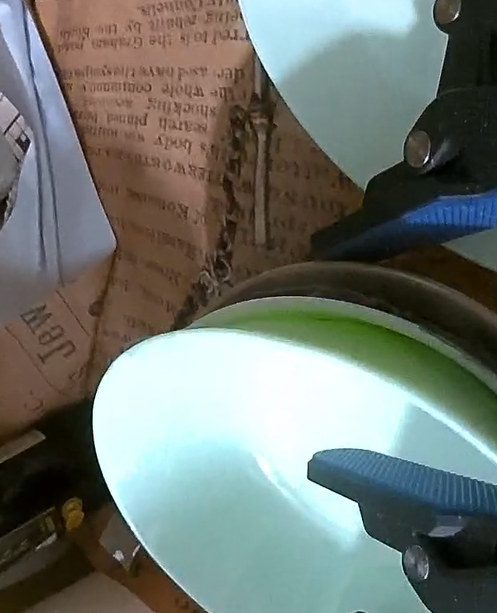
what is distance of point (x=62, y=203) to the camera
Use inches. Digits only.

10.7

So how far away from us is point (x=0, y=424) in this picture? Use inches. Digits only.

11.1

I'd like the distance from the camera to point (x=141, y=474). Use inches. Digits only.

6.0

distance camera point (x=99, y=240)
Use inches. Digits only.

10.3

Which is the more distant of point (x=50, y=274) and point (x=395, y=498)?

point (x=50, y=274)

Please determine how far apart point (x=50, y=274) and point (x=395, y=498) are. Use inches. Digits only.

9.9

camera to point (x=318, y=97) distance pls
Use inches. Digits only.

5.1

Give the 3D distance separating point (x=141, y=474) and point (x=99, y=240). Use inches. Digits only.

6.0

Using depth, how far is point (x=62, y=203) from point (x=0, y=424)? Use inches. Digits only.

5.7

